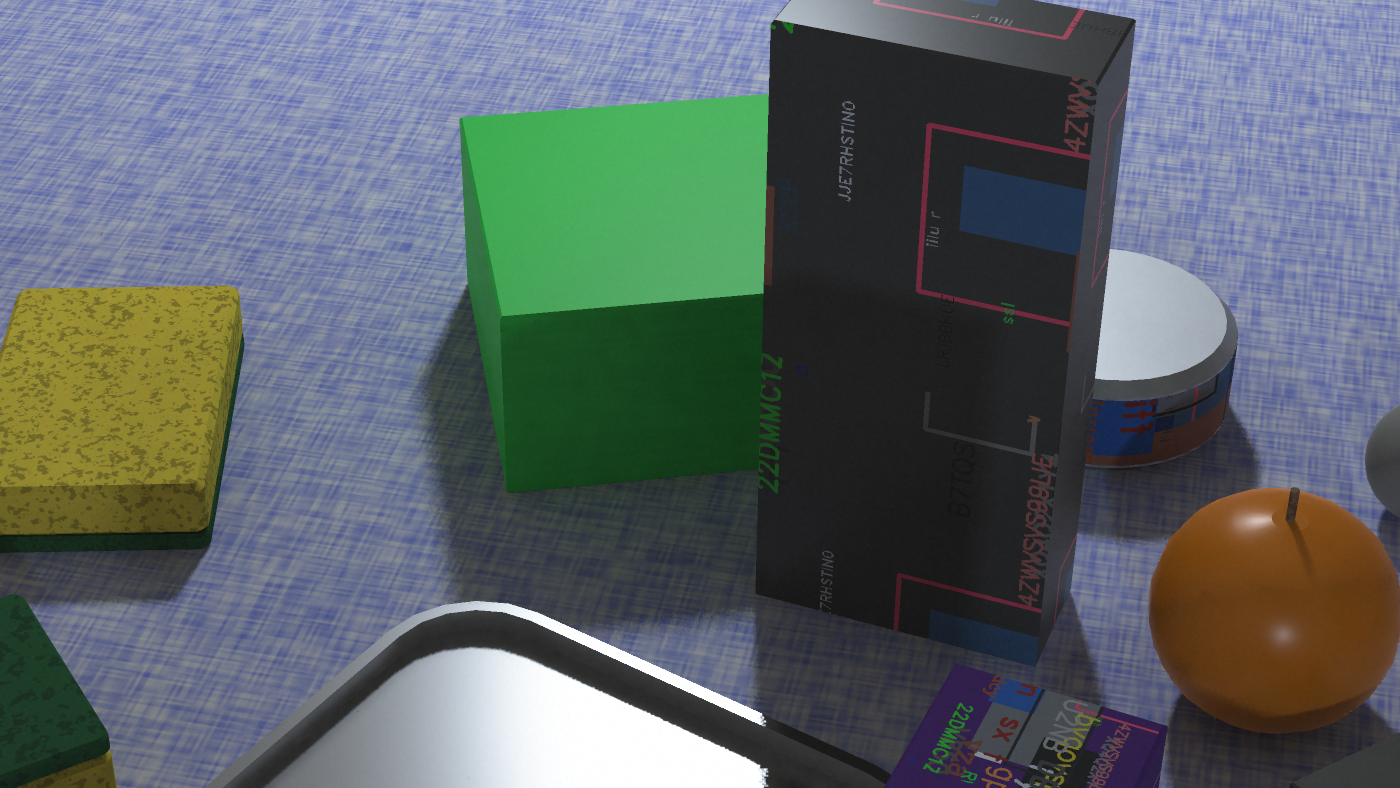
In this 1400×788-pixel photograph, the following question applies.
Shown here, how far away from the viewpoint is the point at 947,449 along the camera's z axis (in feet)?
2.442

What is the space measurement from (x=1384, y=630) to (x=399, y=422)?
323 millimetres

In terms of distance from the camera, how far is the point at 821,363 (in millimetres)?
745

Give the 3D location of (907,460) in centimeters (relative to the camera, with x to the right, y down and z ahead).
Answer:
(5.8, 1.9, 75.2)

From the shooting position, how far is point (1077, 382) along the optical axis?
73.4 cm

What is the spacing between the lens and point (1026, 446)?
2.406 ft

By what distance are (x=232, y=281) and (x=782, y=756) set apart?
1.002ft

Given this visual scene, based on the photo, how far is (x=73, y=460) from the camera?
0.813m

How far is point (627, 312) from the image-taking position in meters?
0.809

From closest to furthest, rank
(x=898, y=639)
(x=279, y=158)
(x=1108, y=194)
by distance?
(x=1108, y=194), (x=898, y=639), (x=279, y=158)

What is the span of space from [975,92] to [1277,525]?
0.491 ft

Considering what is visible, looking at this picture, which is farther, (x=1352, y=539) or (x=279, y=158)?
(x=279, y=158)

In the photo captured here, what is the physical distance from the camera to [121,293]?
88.8 centimetres

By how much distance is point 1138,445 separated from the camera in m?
0.844

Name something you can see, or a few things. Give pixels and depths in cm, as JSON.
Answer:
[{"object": "sponge", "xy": [116, 416], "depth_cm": 83.1}]

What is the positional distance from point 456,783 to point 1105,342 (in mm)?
259

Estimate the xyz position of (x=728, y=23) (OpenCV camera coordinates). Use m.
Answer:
(0.012, -0.152, 1.100)

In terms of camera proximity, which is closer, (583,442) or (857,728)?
(857,728)
